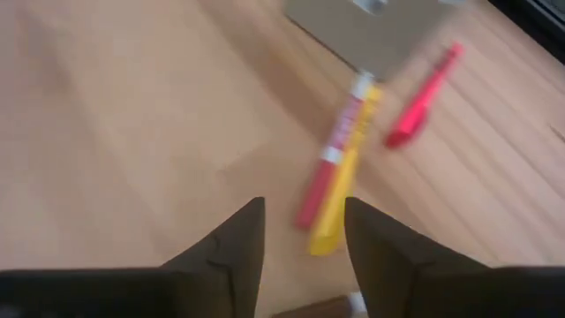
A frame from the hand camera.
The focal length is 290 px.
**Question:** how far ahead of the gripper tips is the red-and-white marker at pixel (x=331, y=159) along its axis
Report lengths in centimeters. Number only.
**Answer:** 8.2

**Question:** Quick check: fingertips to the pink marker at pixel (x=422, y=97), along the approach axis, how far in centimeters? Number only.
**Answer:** 13.3

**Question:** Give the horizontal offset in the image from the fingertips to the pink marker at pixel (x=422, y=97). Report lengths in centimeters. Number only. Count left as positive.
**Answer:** -10.2

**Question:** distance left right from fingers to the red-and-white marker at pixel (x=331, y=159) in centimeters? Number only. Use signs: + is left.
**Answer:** -2.3

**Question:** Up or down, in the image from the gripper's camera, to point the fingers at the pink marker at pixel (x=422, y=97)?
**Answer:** up

